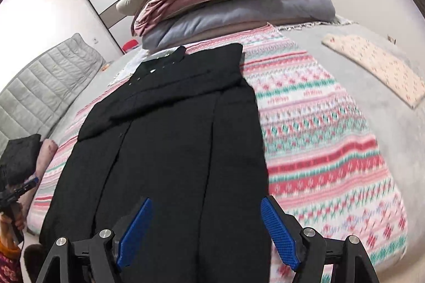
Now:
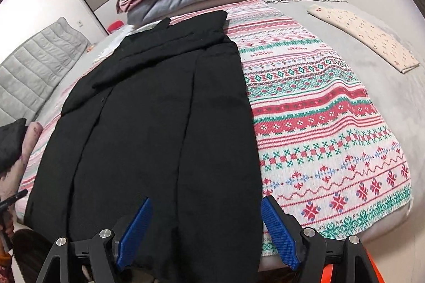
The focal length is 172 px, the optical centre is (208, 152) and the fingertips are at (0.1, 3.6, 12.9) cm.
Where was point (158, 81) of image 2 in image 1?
[176, 127]
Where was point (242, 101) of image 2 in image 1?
[259, 159]
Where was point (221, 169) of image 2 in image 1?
[238, 229]
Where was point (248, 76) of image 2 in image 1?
[264, 128]
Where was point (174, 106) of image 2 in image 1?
[194, 161]
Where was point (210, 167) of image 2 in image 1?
[228, 227]
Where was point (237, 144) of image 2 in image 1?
[253, 206]
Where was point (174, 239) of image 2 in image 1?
[195, 282]
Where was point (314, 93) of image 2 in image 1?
[326, 149]
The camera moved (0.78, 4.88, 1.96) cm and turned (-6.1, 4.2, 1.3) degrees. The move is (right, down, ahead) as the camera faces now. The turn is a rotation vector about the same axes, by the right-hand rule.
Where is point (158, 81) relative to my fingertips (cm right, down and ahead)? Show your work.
Same point in image 1: (176, 127)
Lens distortion: too large to triangulate
Depth by eye ≈ 27.9 cm
Right of the camera ≈ -9.0 cm
Down from the camera ≈ -12.8 cm
Offset = (right, down, depth) − fingertips = (-9.0, -12.8, 27.9) − (0.1, 3.6, 12.9) = (-9.1, -16.4, 15.0) cm
Between the fingers? no
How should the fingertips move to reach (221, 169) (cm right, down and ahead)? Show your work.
Same point in image 1: (238, 229)
Lens distortion: too large to triangulate
Depth by eye ≈ 16.6 cm
Right of the camera = (x − centre x) × depth ÷ focal length = (221 − 208) × 16.6 ÷ 172 = 1.3 cm
Down from the camera = (y − centre y) × depth ÷ focal length = (169 − 152) × 16.6 ÷ 172 = 1.6 cm
Offset = (right, down, depth) − fingertips = (1.3, 1.6, 16.6) − (0.1, 3.6, 12.9) = (1.2, -2.0, 3.7) cm
Between the fingers? no
